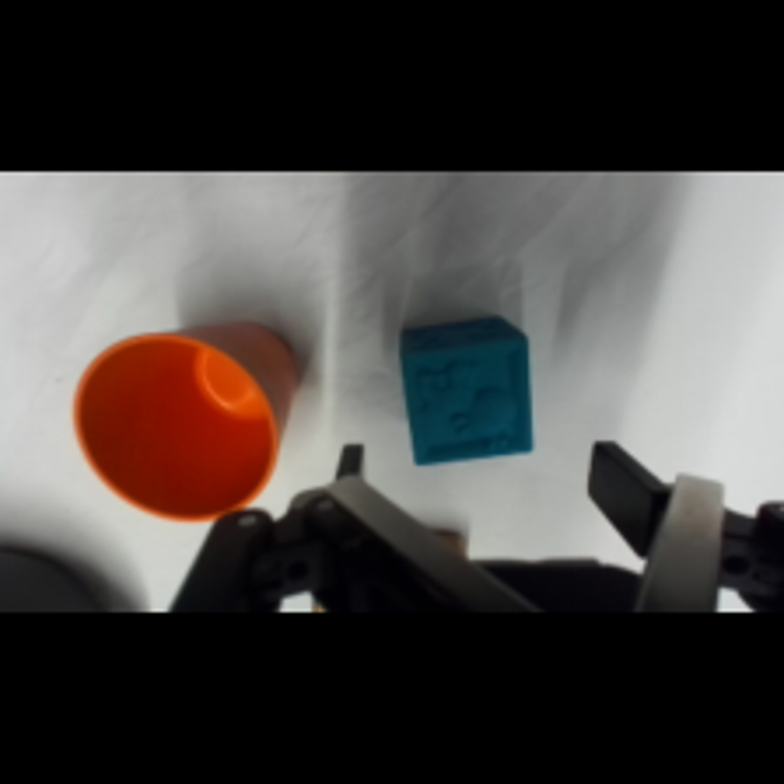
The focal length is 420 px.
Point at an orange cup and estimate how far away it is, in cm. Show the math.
Location: (180, 421)
Opposite edges: (175, 337), (175, 519)
Size in pixels = 519 - 337 = 182 px
Actual size ~ 8.6 cm
Distance from the camera = focal length * actual size / size in pixels = 420 * 8.6 / 182 = 19.8 cm
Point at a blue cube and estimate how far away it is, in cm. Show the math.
Location: (467, 390)
Opposite edges: (408, 397), (530, 381)
Size in pixels = sqrt((530 - 408)**2 + (397 - 381)**2) = 123 px
Actual size ~ 5.3 cm
Distance from the camera = focal length * actual size / size in pixels = 420 * 5.3 / 123 = 18.1 cm
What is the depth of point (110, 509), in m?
0.268
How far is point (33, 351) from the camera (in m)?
0.237
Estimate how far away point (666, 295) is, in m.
0.221
